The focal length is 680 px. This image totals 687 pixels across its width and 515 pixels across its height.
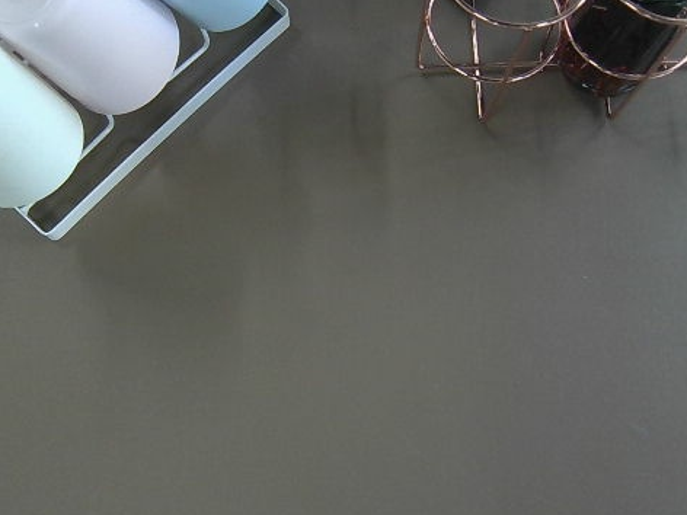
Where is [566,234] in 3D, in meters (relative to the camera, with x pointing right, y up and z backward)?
(0.145, 0.015, -0.439)

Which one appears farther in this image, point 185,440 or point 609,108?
point 609,108

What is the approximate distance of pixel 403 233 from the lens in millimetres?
442

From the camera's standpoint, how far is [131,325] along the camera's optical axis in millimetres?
430

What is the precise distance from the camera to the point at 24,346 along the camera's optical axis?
1.403 ft

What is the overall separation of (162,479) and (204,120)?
0.236 metres

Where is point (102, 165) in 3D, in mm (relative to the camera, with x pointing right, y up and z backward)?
(-160, 61, -454)

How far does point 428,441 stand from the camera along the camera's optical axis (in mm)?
407

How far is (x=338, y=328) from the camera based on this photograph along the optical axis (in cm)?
42.7

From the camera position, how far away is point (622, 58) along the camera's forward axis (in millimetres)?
411

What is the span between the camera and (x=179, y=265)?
43.9 centimetres

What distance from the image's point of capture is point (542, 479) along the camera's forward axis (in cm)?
40.0

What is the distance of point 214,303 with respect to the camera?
43.2 cm

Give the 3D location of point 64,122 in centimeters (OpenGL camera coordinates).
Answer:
(-14.5, 7.0, -35.6)

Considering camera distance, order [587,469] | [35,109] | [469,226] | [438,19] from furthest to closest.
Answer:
[438,19] > [469,226] > [587,469] > [35,109]

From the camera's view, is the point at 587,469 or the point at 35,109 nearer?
the point at 35,109

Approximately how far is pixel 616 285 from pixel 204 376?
0.267 m

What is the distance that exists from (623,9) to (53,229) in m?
0.367

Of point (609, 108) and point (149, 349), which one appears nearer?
point (149, 349)

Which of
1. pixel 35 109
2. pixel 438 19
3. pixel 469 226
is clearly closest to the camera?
pixel 35 109

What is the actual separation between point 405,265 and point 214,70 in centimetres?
18.8

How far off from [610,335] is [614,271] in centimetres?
4.2

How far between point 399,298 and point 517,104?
6.24 inches
